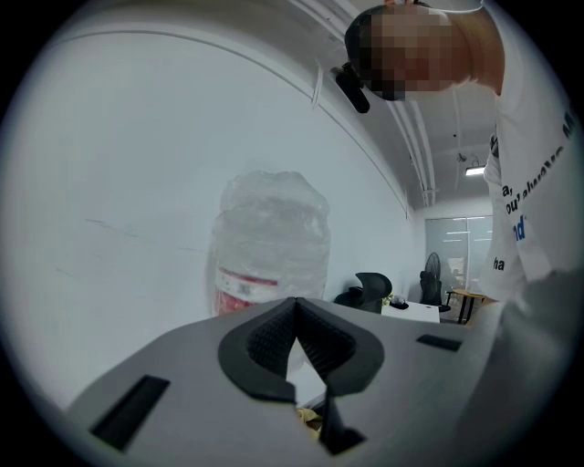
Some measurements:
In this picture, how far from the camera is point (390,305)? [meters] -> Approximately 1.159 meters.
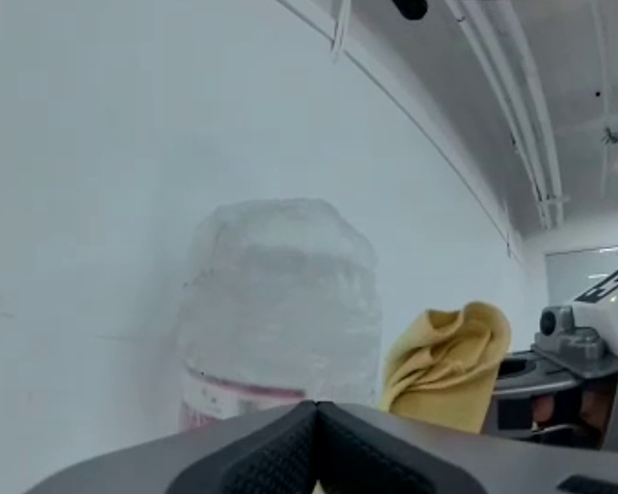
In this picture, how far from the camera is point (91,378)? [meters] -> Approximately 0.294 meters.
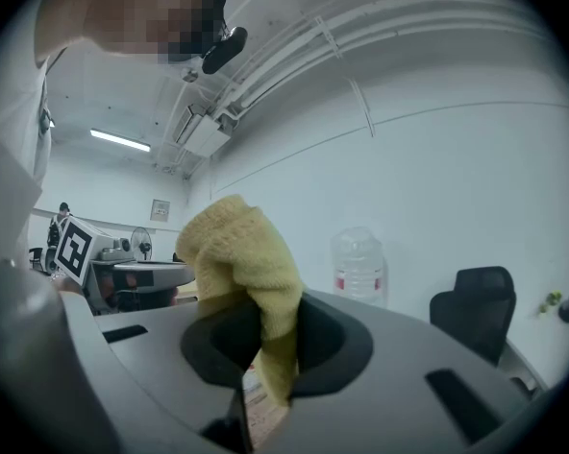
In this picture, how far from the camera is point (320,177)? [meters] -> Approximately 1.092 meters.
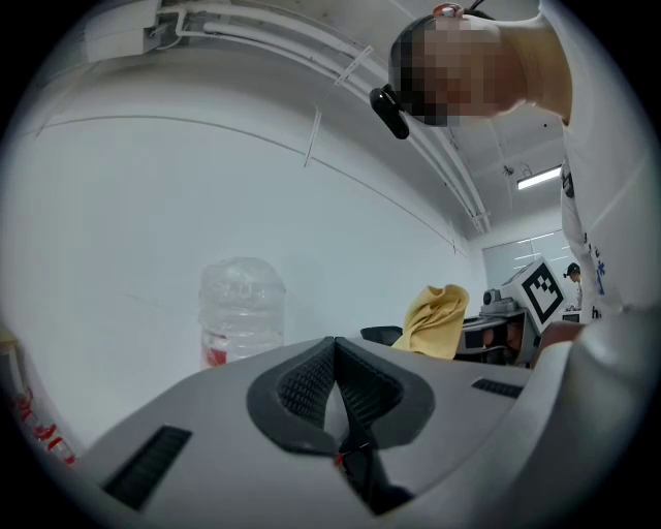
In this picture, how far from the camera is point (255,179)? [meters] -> Approximately 0.672 meters.
